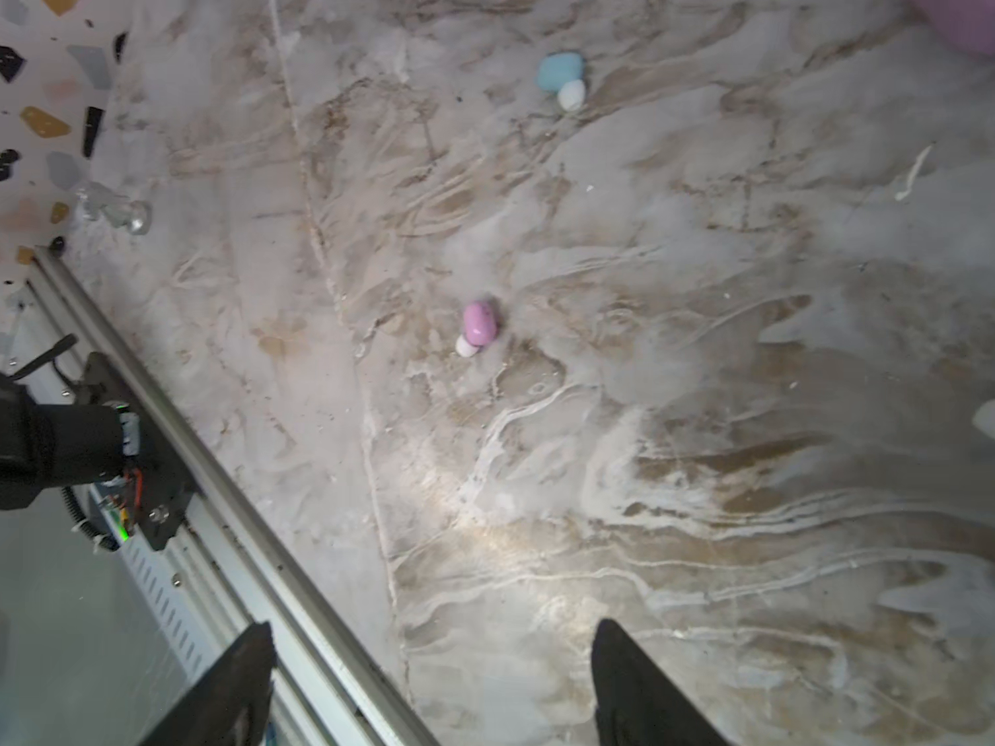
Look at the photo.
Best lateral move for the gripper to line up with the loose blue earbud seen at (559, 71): right.
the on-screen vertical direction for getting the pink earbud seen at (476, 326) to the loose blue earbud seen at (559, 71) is up
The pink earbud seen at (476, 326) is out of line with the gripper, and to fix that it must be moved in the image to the left.
